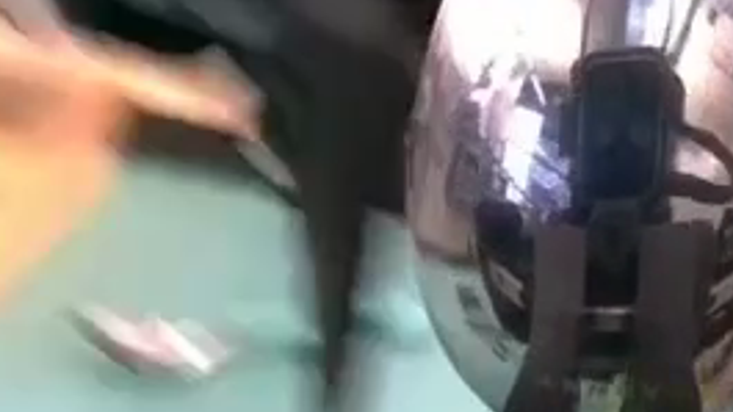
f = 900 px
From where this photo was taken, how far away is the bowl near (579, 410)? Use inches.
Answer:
3.3 in
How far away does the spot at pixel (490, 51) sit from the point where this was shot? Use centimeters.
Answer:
8.7 cm
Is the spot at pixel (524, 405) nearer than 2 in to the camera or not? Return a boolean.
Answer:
false
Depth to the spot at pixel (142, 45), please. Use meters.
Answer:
0.209 m
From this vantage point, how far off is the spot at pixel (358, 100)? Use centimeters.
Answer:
16.4 cm
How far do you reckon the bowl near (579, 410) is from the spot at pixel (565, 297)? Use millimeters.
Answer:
12 mm
